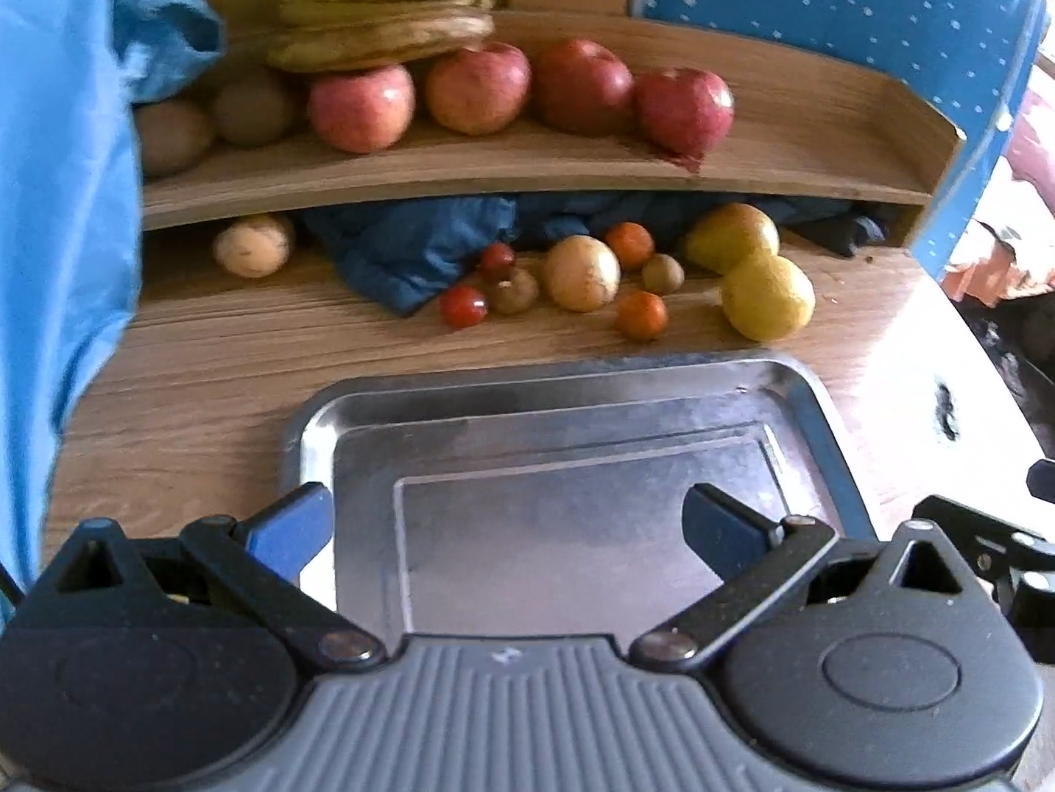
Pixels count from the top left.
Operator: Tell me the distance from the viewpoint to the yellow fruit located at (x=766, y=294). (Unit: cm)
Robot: 30.8 cm
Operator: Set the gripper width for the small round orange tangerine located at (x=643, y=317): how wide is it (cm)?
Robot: 3.1 cm
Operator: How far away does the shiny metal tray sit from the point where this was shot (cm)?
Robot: 25.7 cm
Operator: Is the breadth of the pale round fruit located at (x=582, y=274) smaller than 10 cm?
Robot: Yes
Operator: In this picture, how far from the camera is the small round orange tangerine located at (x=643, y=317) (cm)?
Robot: 31.6 cm
